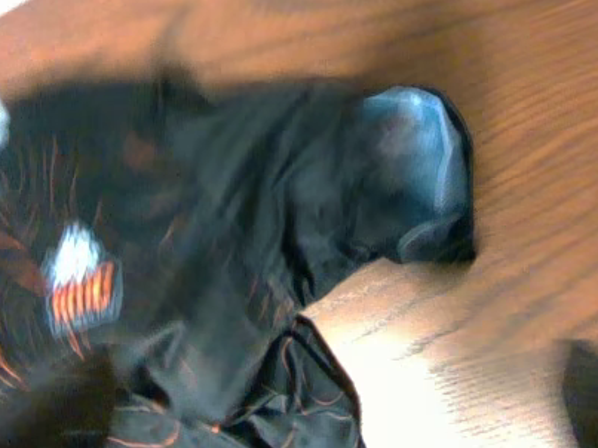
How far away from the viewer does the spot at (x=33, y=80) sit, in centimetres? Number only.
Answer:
38
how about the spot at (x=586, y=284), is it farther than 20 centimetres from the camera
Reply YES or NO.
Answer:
YES
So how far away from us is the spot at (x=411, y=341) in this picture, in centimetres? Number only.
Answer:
31
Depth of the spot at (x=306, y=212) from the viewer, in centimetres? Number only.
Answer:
32
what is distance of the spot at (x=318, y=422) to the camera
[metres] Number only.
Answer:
0.33
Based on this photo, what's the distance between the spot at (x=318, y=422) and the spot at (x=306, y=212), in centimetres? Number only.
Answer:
14
